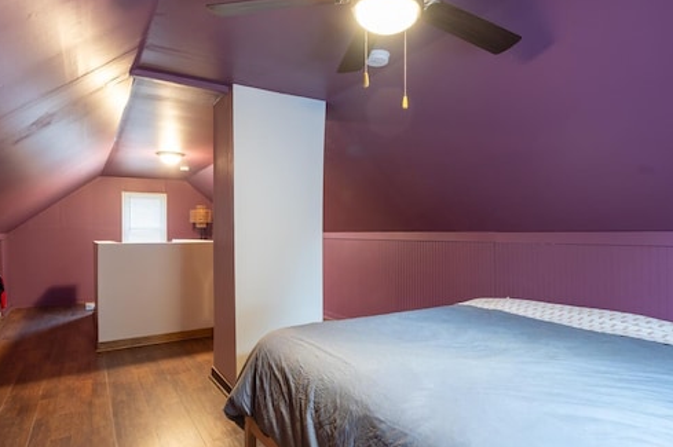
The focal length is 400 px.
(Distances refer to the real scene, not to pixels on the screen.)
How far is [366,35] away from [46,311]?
6537mm

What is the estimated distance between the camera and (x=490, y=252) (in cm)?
333

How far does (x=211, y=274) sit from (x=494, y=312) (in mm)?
3371

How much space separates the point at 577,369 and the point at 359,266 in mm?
3437

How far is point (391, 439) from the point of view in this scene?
111 centimetres

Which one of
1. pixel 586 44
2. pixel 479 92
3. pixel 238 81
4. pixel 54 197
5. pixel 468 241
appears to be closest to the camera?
pixel 586 44

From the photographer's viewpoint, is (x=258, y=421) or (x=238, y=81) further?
(x=238, y=81)

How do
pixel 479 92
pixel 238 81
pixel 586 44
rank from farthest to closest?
pixel 238 81 → pixel 479 92 → pixel 586 44

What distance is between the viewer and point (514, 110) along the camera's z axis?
226 cm

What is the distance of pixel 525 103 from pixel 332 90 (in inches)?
52.9

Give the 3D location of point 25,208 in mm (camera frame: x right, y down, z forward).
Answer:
(-3818, -177, 5036)

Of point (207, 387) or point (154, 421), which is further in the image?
point (207, 387)

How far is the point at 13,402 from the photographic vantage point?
2797mm

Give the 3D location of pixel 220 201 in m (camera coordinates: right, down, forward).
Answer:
(-0.90, -0.17, 3.16)

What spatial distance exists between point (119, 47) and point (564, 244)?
3050 mm

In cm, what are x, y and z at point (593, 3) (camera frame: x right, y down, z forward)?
(104, -89, 163)

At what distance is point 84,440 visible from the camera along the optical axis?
2.30 m

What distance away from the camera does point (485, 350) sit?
5.44 ft

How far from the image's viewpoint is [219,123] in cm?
320

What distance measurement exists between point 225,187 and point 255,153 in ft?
1.22

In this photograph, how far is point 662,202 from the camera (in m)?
2.17

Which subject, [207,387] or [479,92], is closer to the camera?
[479,92]

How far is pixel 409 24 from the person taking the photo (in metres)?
1.48
